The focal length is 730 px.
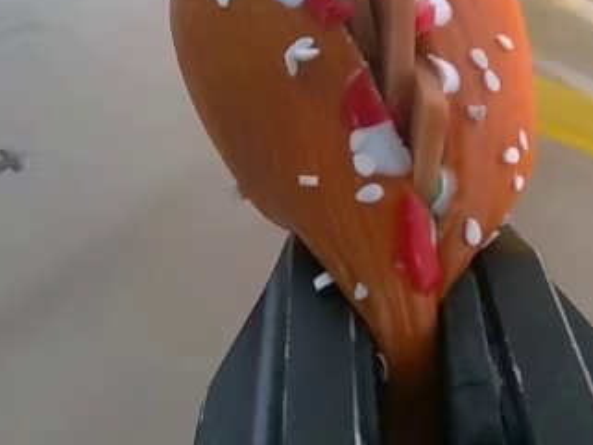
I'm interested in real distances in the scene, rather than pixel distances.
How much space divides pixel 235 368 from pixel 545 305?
0.029m

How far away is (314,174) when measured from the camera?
70mm

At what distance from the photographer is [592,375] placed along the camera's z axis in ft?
0.208

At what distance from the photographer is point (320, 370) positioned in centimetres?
6.2

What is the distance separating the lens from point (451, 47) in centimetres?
7.3

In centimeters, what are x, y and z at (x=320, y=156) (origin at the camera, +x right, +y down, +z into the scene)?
(0.2, -0.6, 6.9)

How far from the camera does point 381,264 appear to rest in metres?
0.067

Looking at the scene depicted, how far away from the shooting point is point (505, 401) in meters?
0.062

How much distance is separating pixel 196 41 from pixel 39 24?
4.85 inches

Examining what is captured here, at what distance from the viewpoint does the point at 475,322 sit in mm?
67

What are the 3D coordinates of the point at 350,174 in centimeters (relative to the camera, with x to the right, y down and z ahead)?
(0.5, -0.5, 6.9)

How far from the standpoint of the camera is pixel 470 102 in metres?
0.072

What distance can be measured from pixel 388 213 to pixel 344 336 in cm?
1.2

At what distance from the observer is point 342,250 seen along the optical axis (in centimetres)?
6.8

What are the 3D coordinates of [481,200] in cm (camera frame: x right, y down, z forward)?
(1.8, -0.2, 7.1)
